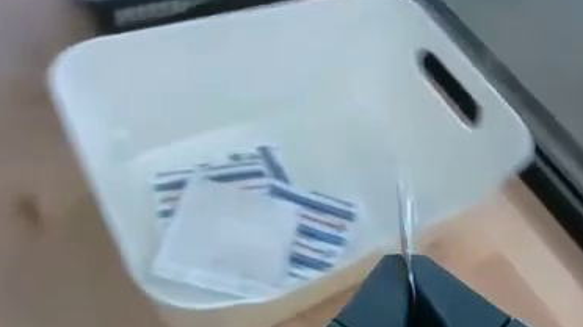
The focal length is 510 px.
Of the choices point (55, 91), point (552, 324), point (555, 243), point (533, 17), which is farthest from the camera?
point (533, 17)

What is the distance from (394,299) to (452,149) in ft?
0.731

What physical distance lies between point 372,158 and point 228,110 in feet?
0.302

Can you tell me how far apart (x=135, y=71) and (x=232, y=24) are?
0.172ft

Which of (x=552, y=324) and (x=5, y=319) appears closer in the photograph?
(x=5, y=319)

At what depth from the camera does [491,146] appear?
0.261m

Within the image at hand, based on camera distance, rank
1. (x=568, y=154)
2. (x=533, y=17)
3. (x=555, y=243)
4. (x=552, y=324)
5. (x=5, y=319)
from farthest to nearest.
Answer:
1. (x=533, y=17)
2. (x=568, y=154)
3. (x=555, y=243)
4. (x=552, y=324)
5. (x=5, y=319)

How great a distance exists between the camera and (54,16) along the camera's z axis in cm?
36.7

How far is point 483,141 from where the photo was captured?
0.875ft

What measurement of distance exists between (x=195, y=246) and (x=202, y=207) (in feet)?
0.077

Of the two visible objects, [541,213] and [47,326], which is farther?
[541,213]

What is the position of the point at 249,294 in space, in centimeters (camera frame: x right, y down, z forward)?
(-2.0, 6.5, 25.4)

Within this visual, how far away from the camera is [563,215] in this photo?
0.311 m

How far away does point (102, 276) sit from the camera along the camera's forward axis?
262 millimetres

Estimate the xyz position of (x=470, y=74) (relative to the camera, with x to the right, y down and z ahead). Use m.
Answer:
(0.098, -0.049, 0.270)

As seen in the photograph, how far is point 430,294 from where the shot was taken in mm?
81

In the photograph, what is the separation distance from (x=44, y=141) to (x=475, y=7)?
196.0cm

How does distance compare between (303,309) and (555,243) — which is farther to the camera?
(555,243)

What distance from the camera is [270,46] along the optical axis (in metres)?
0.289

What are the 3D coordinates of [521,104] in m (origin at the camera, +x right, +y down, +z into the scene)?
(0.790, -0.208, 1.679)

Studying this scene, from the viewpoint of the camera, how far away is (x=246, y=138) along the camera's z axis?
0.316m

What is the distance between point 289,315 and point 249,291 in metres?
0.023

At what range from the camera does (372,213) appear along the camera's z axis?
0.294m
